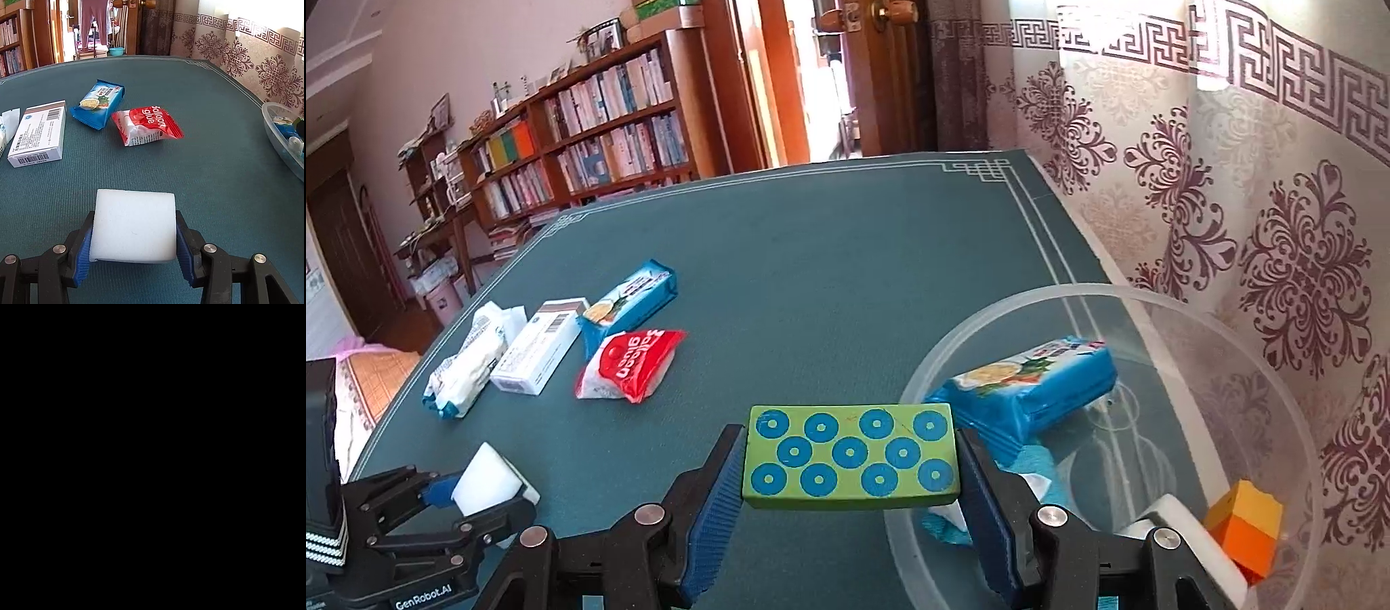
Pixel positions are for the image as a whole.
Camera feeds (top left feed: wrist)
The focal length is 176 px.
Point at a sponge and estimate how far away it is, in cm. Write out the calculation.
Pixel: (134, 225)
Edge pixels: (93, 225), (176, 228)
Size in the image = √((176 − 93)² + (228 − 225)²) = 83 px
Actual size ≈ 4.9 cm
Distance = focal length × actual size ÷ size in the image = 176 × 4.9 ÷ 83 = 10.4 cm
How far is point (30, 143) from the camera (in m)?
0.165
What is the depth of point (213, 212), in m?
0.148
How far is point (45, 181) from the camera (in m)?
0.160
